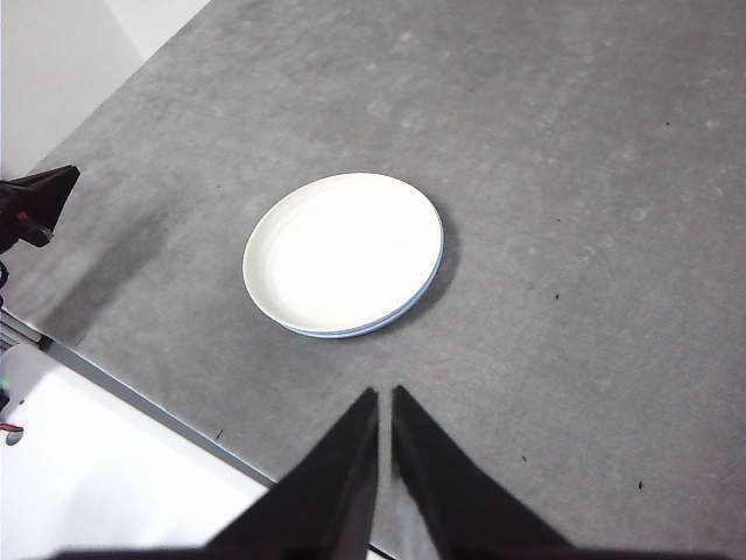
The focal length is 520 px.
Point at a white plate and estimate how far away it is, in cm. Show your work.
Pixel: (343, 256)
Edge pixels: (252, 297), (437, 213)
Apparent size = √((437 - 252)² + (297 - 213)²) = 203 px
Real size ≈ 20.3 cm
Depth = focal length × real size / apparent size = 520 × 20.3 / 203 = 52.0 cm
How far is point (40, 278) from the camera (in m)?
0.647
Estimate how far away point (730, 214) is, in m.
0.475
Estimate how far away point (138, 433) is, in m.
0.498
